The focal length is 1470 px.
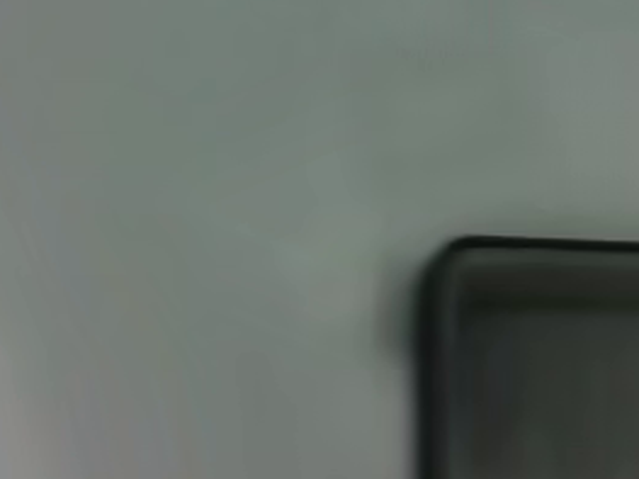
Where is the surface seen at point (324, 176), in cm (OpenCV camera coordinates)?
(0.1, -1.2, 27.9)

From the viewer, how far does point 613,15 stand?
301 millimetres

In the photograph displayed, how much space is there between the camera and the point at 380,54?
11.30 inches

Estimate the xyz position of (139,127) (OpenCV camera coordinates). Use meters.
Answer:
(-0.033, -0.021, 0.272)

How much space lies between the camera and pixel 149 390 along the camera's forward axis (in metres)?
0.26

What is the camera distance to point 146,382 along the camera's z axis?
26.2cm

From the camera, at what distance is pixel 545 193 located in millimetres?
291

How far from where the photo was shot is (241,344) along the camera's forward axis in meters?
0.27

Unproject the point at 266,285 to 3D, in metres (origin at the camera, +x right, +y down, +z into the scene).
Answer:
(-0.010, 0.008, 0.272)

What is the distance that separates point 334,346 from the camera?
0.27m

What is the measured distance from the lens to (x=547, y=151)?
0.29 m

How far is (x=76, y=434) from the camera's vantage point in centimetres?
25.8
